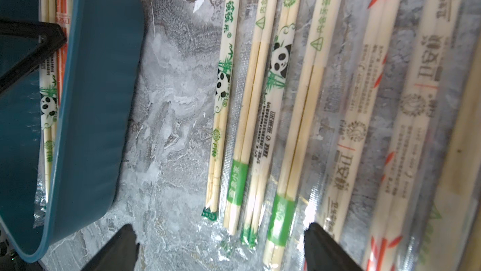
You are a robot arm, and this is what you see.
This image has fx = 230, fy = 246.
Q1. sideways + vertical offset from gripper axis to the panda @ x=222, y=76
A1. 0.1 in left / 1.4 in up

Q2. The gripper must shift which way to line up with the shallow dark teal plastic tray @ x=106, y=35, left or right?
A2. left

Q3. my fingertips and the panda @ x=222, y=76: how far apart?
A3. 3.7 in

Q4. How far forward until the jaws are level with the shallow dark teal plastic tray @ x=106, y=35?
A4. 4.2 in

